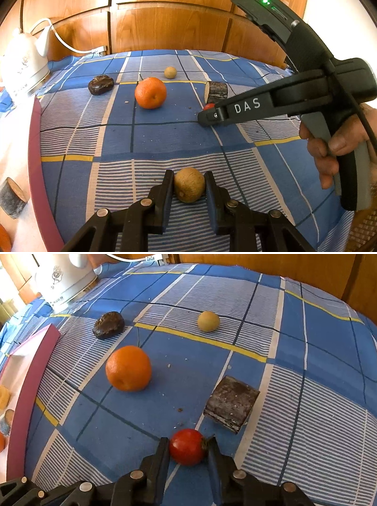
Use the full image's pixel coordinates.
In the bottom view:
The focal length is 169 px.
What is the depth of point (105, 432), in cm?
13.6
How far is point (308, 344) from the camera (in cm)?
14.7
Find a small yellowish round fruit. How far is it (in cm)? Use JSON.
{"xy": [209, 321], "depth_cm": 16.2}
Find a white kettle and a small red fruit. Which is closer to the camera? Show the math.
White kettle: pixel (64, 279), depth ~ 22.8 cm
Small red fruit: pixel (187, 446), depth ~ 10.4 cm
Comparison: 10.4 < 22.8
Answer: small red fruit
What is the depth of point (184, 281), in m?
0.233
